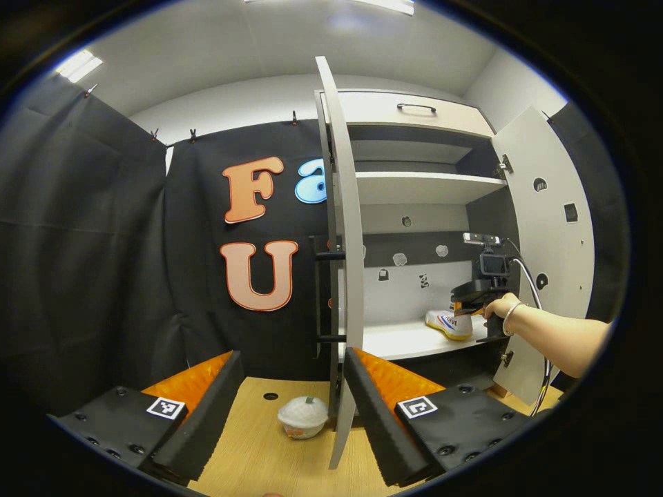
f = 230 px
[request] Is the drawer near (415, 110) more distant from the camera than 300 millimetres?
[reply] Yes
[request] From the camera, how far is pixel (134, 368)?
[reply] Along the camera's viewing axis, pixel (134, 368) is 392 millimetres out.
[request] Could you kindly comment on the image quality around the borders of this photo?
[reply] The borders are dark and curved, with strong fisheye distortion.
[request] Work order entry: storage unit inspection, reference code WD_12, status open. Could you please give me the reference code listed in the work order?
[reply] WD_12
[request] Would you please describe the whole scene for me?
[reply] A fisheye view looks past two dark gripper jaws with orange inner parts towards a white cabinet with its doors open. On the right, a person's arm reaches in holding a black handheld device near an item on the shelf. Black cloth with large colourful letters hangs on the left, above a light wood-look surface.
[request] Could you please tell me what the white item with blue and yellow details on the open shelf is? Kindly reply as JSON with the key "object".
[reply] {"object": "shoe"}
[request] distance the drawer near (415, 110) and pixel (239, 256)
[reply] Pixel (239, 256) lies at a distance from the drawer near (415, 110) of about 881 millimetres.
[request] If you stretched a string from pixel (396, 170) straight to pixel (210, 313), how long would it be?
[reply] A string stretched from pixel (396, 170) to pixel (210, 313) would measure 1012 millimetres.
